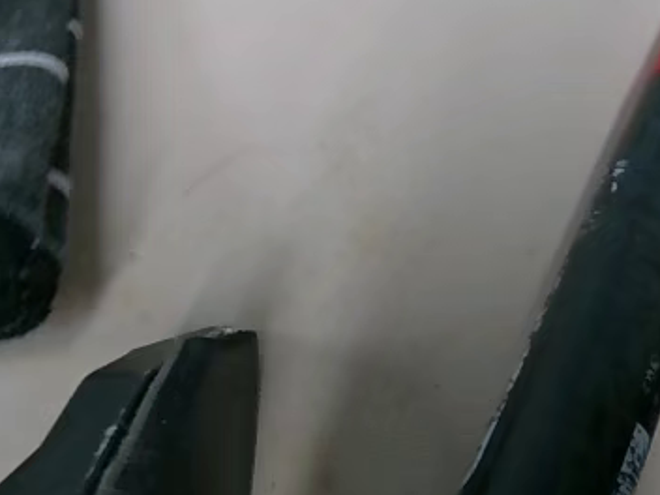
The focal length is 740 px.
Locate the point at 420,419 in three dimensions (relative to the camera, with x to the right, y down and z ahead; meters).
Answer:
(0.012, 0.023, 0.097)

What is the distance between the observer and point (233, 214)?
0.113 metres

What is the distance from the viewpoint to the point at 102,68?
12.9 centimetres

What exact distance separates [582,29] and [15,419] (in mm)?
106

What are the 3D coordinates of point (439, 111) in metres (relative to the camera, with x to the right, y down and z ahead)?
(0.018, -0.022, 0.119)

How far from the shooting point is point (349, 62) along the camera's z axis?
0.126 m

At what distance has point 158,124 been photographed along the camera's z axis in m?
0.122

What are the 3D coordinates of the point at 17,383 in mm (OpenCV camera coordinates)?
(-41, 18, 103)

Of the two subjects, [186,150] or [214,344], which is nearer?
[214,344]

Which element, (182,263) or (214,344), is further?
(182,263)

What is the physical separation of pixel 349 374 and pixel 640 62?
0.072 m

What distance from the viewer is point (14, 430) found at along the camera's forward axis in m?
0.100

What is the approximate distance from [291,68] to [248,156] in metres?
0.019

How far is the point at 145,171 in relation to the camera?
0.118m

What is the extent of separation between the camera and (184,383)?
0.076 m

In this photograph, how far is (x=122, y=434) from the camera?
0.218 feet

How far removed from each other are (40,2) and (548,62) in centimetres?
8.0

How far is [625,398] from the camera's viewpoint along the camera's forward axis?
0.081 m

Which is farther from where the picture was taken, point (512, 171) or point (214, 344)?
point (512, 171)

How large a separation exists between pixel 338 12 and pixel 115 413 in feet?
0.285

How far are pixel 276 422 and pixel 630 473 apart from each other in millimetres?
45
